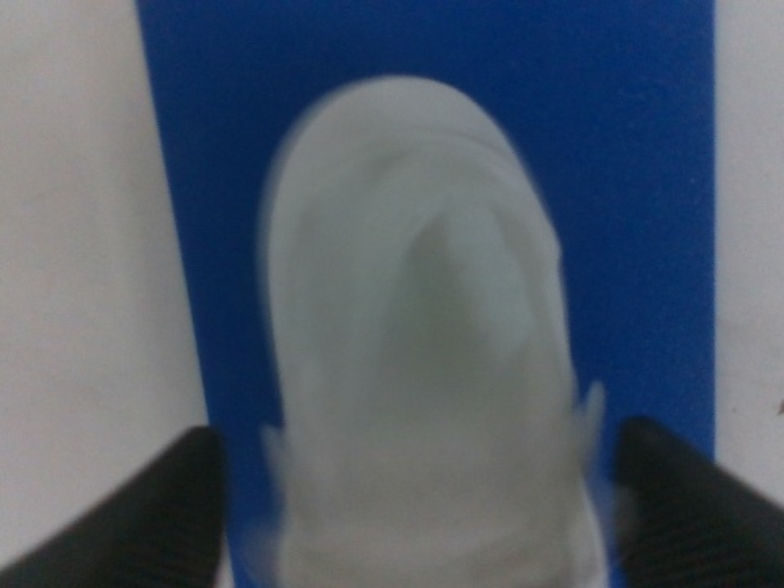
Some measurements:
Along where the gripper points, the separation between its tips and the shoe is 2.7 centimeters.
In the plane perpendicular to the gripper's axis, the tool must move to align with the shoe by 0.1 centimeters to the right and 1.7 centimeters up.
